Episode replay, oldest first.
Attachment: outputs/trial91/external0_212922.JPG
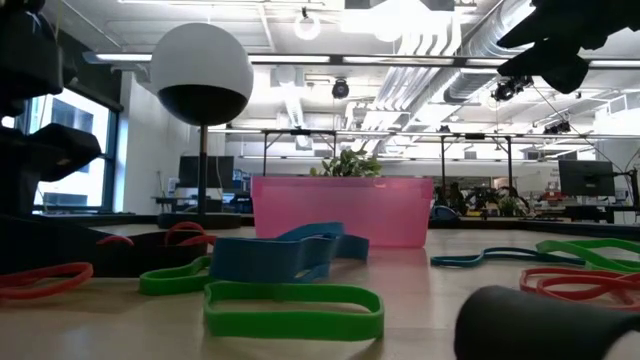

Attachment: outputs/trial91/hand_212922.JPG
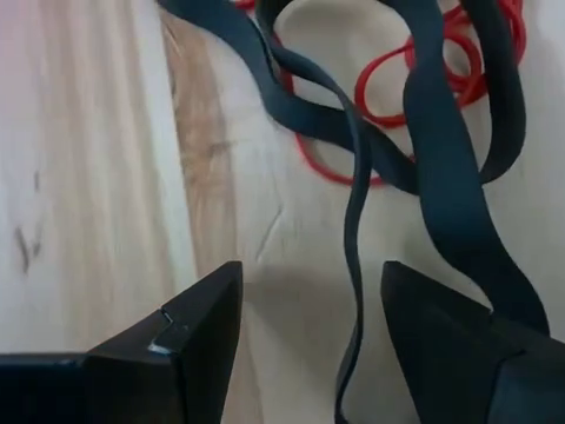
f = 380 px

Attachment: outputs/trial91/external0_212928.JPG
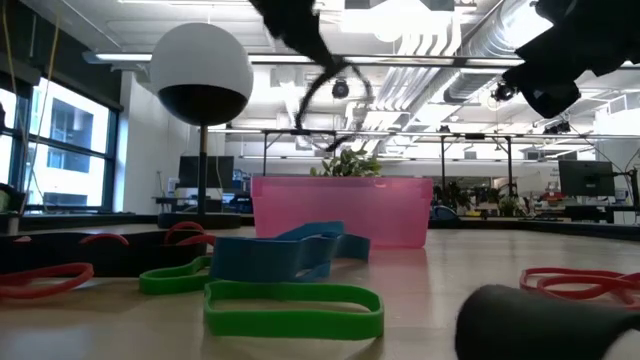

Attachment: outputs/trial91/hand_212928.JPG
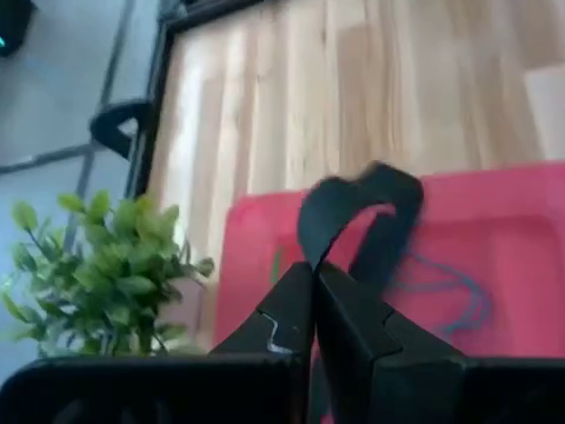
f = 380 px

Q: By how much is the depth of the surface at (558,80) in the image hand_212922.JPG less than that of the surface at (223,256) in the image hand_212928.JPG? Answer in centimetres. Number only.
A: 19
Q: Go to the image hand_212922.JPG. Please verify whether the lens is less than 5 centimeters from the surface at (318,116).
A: no
